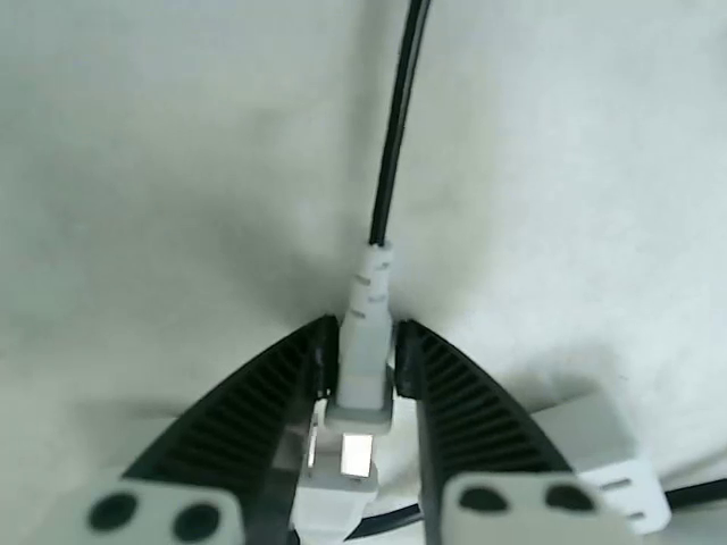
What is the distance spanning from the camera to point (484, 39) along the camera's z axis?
0.322 ft

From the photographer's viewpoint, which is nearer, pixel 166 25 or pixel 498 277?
pixel 166 25

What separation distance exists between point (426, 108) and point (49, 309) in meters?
0.101

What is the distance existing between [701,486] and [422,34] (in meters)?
0.141

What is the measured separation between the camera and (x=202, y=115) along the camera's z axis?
10.6 centimetres

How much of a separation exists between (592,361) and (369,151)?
77 millimetres

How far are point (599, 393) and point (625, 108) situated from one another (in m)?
0.071

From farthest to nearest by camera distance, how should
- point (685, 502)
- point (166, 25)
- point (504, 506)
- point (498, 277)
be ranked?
point (685, 502), point (498, 277), point (166, 25), point (504, 506)

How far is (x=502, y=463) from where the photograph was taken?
0.276ft

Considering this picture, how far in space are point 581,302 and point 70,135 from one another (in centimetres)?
11.9

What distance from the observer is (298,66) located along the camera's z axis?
3.98 inches

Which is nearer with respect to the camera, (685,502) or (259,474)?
(259,474)

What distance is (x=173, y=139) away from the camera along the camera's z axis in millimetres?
108

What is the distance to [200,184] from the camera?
0.368ft

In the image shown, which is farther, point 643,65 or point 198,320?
point 198,320

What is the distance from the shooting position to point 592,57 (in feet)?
0.325

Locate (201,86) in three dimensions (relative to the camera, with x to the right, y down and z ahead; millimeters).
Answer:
(-31, -35, 103)

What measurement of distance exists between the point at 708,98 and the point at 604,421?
0.247 ft

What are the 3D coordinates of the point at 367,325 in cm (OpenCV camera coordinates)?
(0.2, 1.4, 11.6)

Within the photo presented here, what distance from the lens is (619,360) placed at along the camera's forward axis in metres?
0.129

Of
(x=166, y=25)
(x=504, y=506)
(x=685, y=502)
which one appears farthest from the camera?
(x=685, y=502)

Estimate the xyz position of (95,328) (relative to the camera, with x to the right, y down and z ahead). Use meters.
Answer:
(-0.065, 0.016, 0.129)

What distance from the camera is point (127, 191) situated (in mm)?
113
